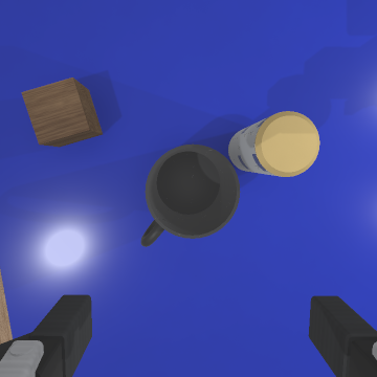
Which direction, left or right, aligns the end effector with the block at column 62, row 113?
Left for the block at column 62, row 113.

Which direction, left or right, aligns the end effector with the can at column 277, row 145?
Right for the can at column 277, row 145.

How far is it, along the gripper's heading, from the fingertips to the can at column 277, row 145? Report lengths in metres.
About 0.150 metres, forward only.

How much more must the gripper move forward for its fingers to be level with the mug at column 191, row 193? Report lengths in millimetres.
278 millimetres more.

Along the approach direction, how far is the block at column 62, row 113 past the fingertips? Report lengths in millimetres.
Approx. 227 millimetres.

